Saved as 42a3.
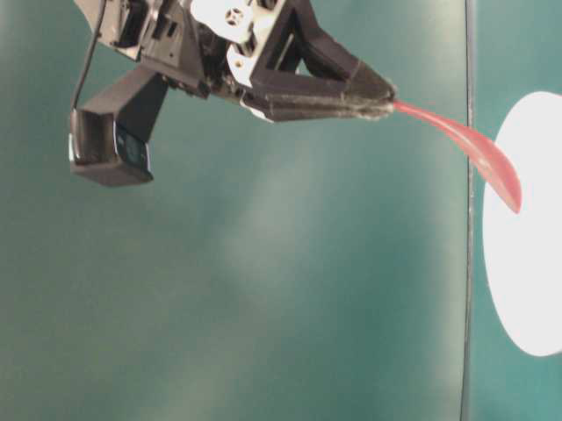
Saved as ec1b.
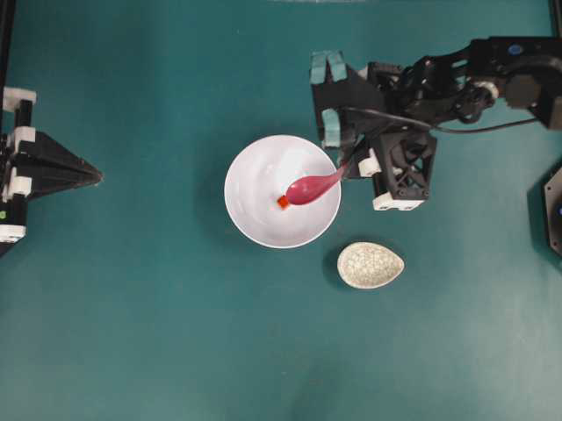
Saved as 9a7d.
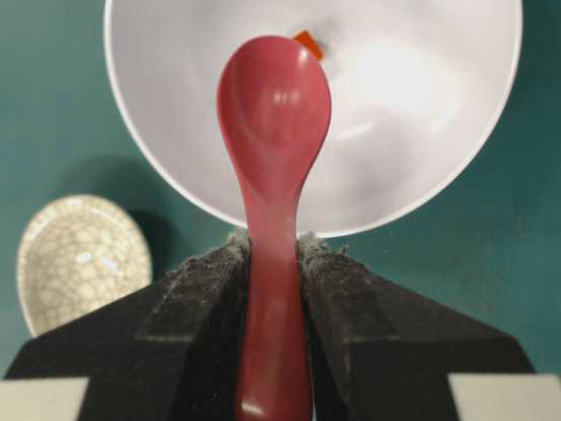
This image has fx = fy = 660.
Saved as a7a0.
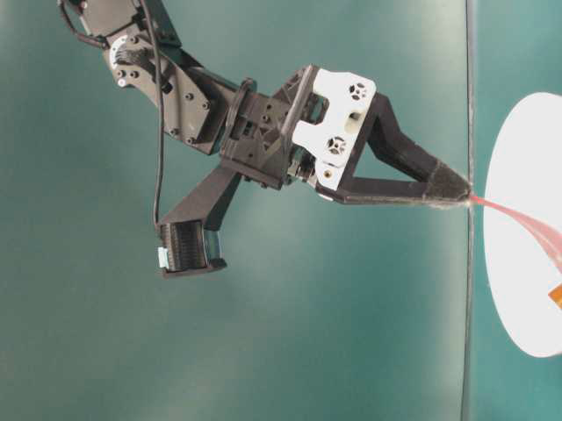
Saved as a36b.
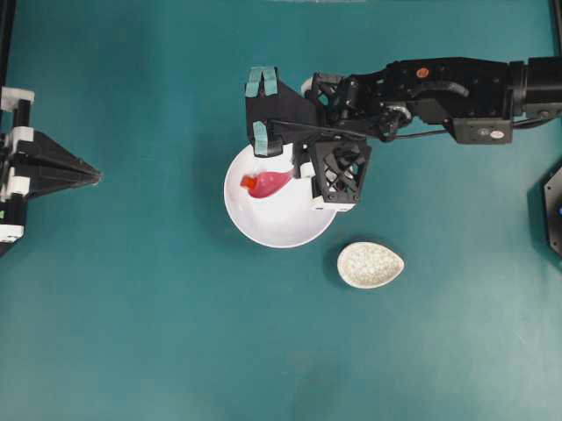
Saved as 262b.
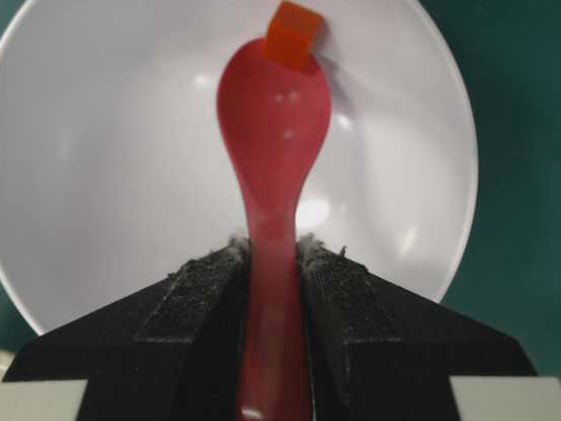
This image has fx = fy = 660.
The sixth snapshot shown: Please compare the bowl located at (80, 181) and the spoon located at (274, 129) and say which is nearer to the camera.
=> The spoon.
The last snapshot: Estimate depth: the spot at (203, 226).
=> 25.5cm.
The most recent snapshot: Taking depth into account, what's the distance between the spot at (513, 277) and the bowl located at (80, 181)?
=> 17.2cm.
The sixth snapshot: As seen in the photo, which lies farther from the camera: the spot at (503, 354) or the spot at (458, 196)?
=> The spot at (458, 196).
